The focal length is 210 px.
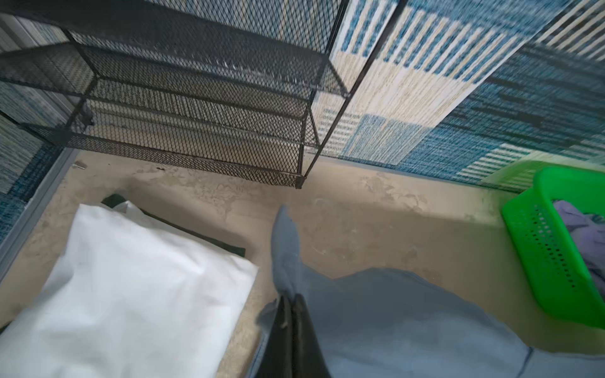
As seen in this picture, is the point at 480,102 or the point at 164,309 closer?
the point at 164,309

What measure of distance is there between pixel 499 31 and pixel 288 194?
1.103 ft

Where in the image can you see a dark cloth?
[229, 245]

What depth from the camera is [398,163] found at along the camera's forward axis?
461mm

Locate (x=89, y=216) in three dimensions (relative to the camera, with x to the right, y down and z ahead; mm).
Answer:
(-234, 37, 246)

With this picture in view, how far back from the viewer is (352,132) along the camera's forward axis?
0.395 m

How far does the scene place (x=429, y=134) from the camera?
0.384 metres

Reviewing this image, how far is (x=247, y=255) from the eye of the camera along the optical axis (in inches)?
12.88

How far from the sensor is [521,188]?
1.618 feet

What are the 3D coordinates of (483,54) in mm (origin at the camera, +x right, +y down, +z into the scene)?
(244, -151, 266)

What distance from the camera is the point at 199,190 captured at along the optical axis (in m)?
0.358

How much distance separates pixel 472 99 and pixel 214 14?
37.8 cm

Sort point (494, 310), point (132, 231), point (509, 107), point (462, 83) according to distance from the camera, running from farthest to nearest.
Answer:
point (494, 310), point (509, 107), point (462, 83), point (132, 231)

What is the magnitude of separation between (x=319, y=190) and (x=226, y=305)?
0.758 ft

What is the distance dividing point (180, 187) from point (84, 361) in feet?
0.707

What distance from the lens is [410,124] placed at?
36.9 centimetres

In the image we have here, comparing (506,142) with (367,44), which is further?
(506,142)

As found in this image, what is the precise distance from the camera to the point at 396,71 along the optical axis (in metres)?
0.294
